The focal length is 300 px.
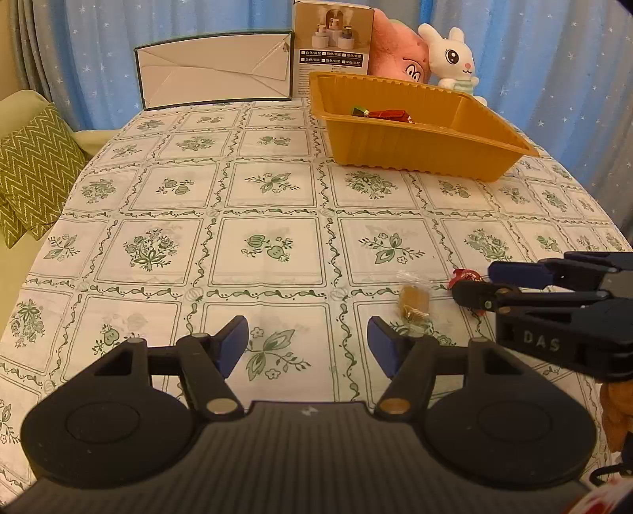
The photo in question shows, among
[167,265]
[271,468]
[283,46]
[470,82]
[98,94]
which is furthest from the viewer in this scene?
[98,94]

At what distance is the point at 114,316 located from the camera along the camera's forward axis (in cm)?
17.5

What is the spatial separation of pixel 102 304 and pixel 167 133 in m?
0.281

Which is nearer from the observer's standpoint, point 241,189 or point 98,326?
point 98,326

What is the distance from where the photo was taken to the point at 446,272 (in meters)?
0.222

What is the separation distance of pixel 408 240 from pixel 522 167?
1.020 ft

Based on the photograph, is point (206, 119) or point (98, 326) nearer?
point (98, 326)

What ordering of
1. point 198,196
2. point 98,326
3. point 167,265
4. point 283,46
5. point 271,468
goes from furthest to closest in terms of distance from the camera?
point 283,46 > point 198,196 > point 167,265 > point 98,326 > point 271,468

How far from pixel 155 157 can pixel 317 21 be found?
1.114 ft

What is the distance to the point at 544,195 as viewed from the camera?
327 millimetres

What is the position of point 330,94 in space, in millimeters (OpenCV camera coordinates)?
(32, -234, 401)

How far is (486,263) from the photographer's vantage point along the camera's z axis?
230mm

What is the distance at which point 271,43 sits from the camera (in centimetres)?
39.0

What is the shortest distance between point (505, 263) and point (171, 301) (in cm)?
24.3

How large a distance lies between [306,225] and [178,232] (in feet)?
0.362

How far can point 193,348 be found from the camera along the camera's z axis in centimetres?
8.6

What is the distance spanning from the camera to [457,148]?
0.274 m

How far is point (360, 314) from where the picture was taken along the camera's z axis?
194 millimetres

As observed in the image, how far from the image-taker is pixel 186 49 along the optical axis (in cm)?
37.7

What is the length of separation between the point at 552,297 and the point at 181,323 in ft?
0.718

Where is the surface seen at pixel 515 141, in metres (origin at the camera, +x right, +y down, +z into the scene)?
(0.264, -0.139, 0.292)

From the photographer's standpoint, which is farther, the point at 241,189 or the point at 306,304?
the point at 241,189

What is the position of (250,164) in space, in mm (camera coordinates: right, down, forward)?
(-64, -94, 311)
